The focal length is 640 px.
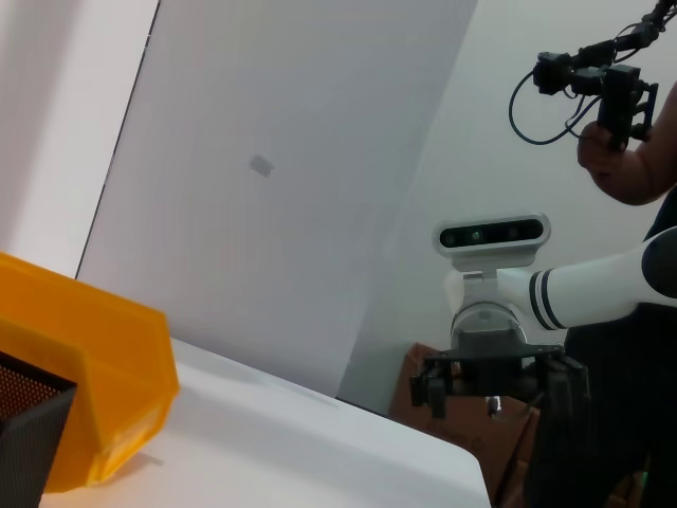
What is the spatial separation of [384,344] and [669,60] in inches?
61.85

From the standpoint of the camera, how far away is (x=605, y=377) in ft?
4.509

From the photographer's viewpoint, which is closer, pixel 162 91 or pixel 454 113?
pixel 162 91

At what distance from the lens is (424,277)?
2.745 m

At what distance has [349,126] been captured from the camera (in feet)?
2.814

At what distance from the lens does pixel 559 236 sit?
8.727 feet

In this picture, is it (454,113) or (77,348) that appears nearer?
(77,348)

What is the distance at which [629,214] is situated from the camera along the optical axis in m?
2.631

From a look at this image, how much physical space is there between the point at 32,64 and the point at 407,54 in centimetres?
44.6

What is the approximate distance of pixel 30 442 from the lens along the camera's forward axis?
1.192 ft

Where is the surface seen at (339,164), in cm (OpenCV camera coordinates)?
(1.0, -12.5, 86.4)

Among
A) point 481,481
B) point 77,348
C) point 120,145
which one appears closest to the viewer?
point 77,348

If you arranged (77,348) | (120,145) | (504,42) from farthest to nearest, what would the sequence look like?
(504,42) → (120,145) → (77,348)

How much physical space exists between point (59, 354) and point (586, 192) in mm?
2533

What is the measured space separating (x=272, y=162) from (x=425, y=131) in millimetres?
209

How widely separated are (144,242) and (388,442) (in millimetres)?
426

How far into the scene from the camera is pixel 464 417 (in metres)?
2.532

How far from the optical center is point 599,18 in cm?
254.8

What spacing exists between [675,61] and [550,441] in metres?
1.706

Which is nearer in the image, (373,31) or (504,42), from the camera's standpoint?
(373,31)

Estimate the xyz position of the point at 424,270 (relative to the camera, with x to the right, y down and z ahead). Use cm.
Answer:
(39.7, 5.5, 274.1)

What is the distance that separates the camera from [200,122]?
2.868 ft

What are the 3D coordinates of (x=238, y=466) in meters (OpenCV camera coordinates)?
(-0.085, 0.192, 0.596)
